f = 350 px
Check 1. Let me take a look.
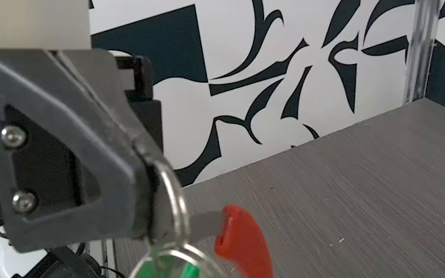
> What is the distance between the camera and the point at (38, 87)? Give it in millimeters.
98 mm
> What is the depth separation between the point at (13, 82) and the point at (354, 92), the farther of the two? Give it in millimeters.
722 mm
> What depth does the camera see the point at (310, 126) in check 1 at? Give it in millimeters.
824 mm
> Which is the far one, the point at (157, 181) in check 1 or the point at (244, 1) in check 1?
the point at (244, 1) in check 1
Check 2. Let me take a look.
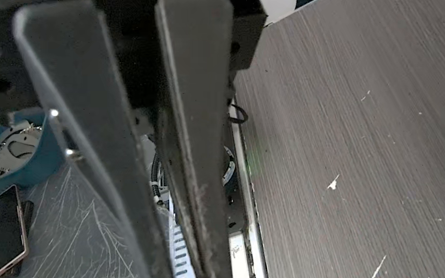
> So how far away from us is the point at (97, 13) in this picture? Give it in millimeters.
89 mm
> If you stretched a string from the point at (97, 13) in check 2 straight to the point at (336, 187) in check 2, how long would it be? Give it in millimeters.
388 mm
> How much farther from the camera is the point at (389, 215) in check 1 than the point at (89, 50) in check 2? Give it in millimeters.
461 mm
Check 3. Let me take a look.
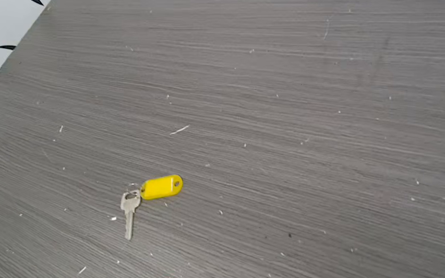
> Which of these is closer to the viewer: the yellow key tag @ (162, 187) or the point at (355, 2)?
the yellow key tag @ (162, 187)
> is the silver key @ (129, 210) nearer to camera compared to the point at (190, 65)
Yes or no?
yes
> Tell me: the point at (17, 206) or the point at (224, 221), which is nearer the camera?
the point at (224, 221)
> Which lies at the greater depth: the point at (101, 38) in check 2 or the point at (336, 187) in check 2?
the point at (336, 187) in check 2
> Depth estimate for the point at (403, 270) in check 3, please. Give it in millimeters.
255 mm
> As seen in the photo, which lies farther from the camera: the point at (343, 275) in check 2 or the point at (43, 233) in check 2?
the point at (43, 233) in check 2
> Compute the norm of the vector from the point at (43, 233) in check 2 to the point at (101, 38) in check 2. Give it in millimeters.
621 mm
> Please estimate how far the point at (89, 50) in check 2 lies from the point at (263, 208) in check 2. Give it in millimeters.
392 mm
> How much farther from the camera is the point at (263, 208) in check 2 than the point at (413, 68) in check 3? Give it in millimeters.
106 mm
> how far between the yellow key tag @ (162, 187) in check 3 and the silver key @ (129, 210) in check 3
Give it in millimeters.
42 mm
